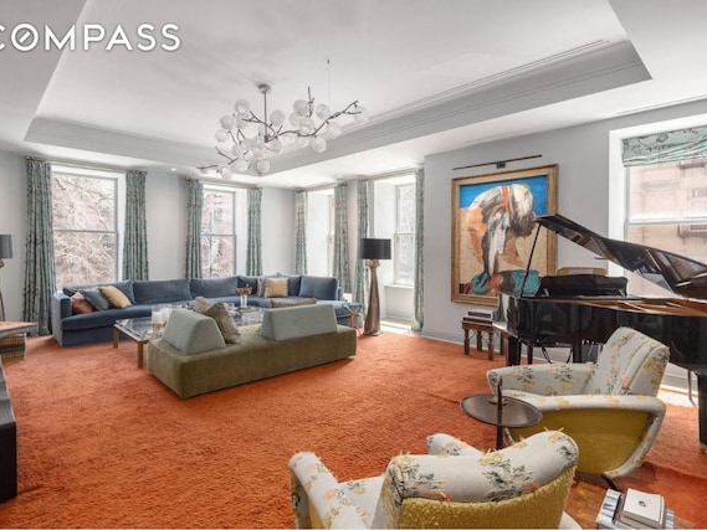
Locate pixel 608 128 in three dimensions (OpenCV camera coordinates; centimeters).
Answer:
(271, -145, 428)

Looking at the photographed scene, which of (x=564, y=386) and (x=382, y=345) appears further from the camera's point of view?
(x=382, y=345)

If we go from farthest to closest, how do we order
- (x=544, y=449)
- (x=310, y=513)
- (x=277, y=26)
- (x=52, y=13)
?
(x=277, y=26), (x=52, y=13), (x=310, y=513), (x=544, y=449)

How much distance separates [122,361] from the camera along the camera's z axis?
15.1ft

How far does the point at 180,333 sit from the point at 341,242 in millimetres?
4572

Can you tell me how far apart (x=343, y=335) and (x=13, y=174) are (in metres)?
5.45

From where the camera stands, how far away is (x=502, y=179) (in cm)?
513

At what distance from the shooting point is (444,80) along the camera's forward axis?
4124 millimetres

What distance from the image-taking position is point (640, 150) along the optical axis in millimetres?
4347

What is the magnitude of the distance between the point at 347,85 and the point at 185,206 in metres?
4.56

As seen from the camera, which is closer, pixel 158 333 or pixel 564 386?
pixel 564 386

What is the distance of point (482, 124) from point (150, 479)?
173 inches

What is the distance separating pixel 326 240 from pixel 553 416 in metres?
7.35

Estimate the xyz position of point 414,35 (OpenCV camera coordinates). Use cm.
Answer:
(49, -186, 325)

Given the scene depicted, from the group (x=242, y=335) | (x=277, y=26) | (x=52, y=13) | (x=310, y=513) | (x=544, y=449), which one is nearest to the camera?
(x=544, y=449)

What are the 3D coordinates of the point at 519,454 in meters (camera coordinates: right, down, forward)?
(0.40, 0.46, 0.98)

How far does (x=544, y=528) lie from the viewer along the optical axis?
1.01m

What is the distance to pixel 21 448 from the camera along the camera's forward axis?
2.62 m

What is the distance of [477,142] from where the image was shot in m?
5.22

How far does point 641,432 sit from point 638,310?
3.34ft

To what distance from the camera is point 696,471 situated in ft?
7.97

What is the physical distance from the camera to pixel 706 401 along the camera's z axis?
2.60 meters

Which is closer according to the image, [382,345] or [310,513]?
[310,513]
